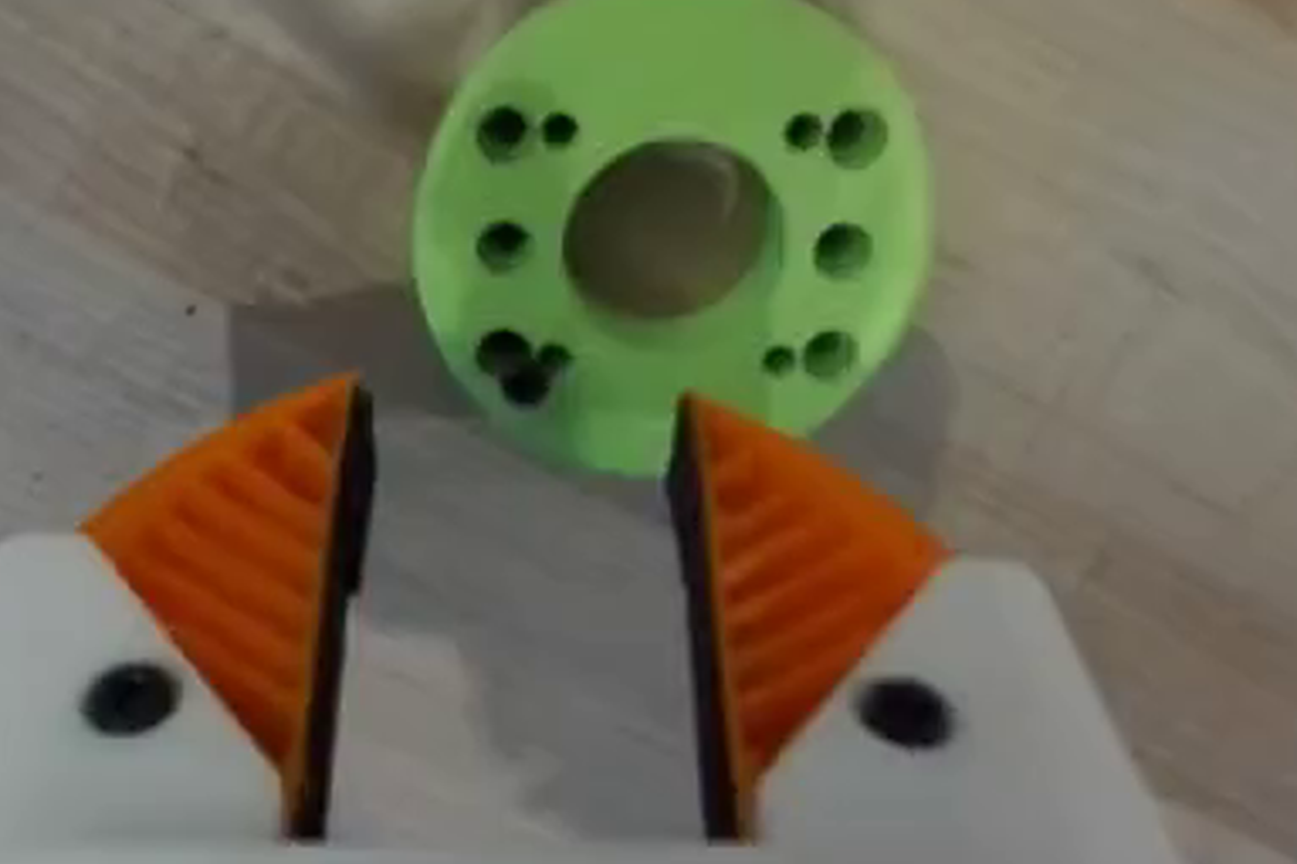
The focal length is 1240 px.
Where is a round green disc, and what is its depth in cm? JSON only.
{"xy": [665, 59], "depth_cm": 19.8}
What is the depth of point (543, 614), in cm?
25.8
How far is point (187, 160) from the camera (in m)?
0.223
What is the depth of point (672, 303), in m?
0.231
